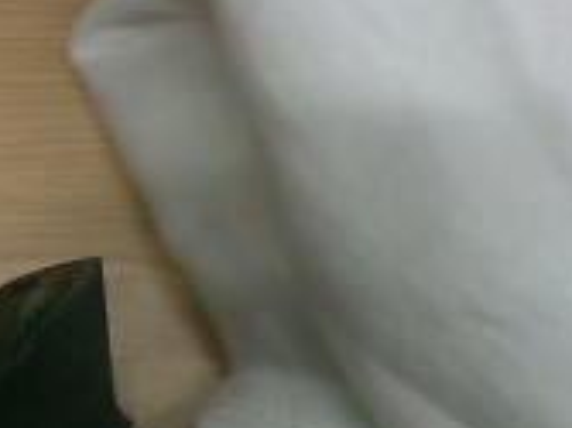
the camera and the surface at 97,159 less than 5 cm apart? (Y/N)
N
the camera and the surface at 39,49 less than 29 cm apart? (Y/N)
Y
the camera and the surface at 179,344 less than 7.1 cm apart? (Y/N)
N
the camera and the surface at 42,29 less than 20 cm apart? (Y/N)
Y
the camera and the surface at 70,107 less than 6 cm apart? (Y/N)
N
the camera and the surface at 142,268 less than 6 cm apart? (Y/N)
N
